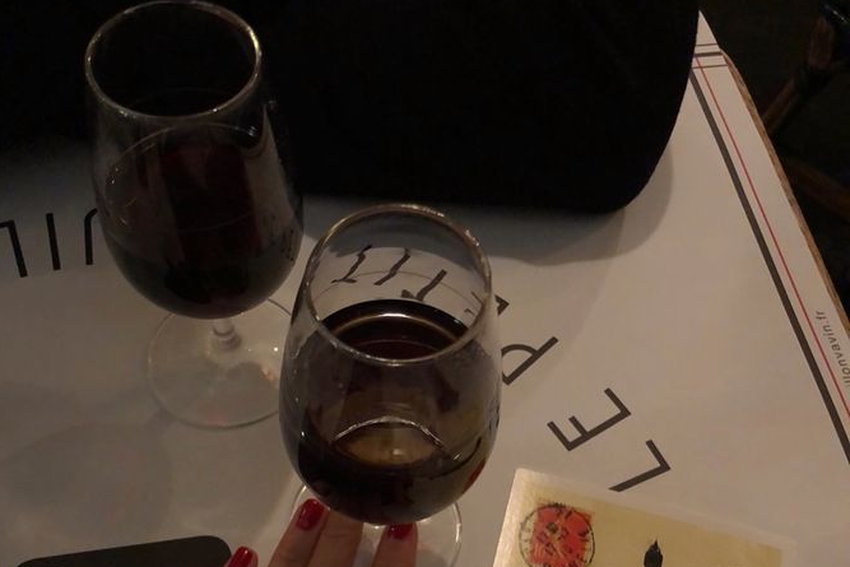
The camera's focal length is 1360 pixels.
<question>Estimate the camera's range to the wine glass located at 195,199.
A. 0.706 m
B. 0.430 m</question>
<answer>B.</answer>
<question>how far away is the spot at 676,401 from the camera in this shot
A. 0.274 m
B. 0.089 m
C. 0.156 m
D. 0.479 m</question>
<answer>D.</answer>
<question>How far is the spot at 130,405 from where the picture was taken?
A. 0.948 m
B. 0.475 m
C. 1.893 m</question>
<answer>B.</answer>
